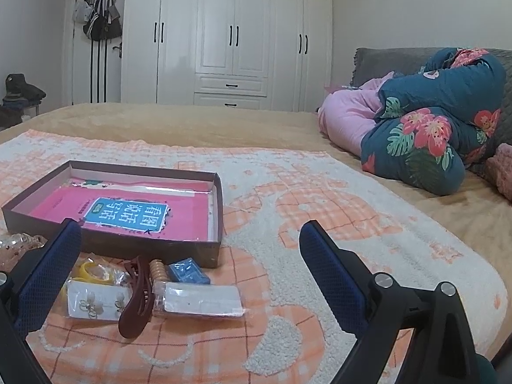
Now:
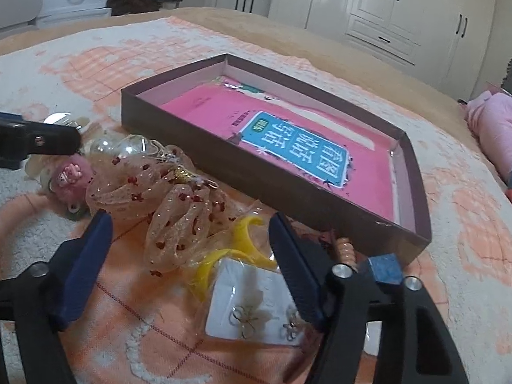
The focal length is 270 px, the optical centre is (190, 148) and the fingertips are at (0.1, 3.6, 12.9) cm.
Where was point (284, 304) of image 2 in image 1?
[112, 298]
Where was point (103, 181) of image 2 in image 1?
[4, 260]
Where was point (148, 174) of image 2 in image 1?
[24, 250]
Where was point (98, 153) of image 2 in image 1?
out of view
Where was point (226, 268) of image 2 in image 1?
[72, 285]
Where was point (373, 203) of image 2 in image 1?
[187, 232]
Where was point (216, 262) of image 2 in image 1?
[67, 284]
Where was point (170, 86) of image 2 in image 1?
[34, 196]
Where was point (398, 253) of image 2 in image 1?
[198, 256]
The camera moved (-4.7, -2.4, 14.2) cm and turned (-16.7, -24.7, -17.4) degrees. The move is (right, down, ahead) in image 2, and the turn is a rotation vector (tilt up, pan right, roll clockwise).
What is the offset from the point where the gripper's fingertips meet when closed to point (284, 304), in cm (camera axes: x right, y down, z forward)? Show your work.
Match in image 1: (112, 298)
Lens distortion: large, but it has little effect on this depth
Corrected for the turn = (112, 298) rotated by (16.7, 24.7, 17.4) degrees = (207, 194)
Disparity in y = 194 - 304 = -110 px
Pixels from centre = 194 - 148 = 46 px
Depth = (focal length · move down - pixels from centre · move ahead) / disparity = (270 · (-2.4) - 46 · 14.2) / (-110) = (-648 - 653.2) / (-110) = -1301.2 / (-110) = 11.8 cm
Right of the camera ≈ 5.0 cm
Down from the camera ≈ 8.2 cm
From the fingertips = (right, down, depth) - fingertips = (5.0, 8.2, 11.8) - (0.1, 3.6, 12.9) = (4.9, 4.6, -1.1) cm
Would the fingertips close on that exact spot? no
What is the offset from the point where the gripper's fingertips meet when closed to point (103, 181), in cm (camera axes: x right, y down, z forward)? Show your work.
Match in image 1: (4, 260)
Lens distortion: too large to triangulate
Depth ≈ 14.1 cm
Right of the camera ≈ -4.7 cm
Down from the camera ≈ 1.8 cm
From the fingertips = (right, down, depth) - fingertips = (-4.7, 1.8, 14.1) - (0.1, 3.6, 12.9) = (-4.8, -1.8, 1.2) cm
Would the fingertips close on that exact spot? no
